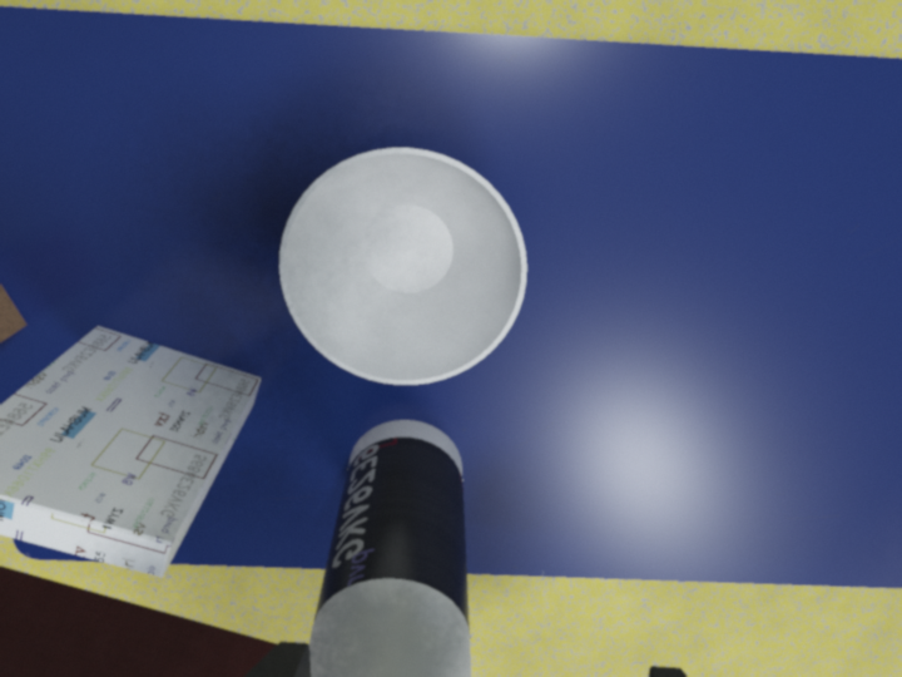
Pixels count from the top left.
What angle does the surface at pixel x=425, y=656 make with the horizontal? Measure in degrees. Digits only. 68
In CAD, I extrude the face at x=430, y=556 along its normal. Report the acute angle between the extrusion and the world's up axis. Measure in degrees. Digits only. 90
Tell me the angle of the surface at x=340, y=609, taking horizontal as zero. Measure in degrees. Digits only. 90
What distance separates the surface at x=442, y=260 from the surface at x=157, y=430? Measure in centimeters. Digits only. 12.9
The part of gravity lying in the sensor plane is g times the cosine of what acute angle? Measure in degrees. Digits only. 67
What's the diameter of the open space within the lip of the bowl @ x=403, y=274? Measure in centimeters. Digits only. 8.8
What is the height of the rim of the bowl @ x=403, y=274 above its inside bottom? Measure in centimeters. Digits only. 3.3
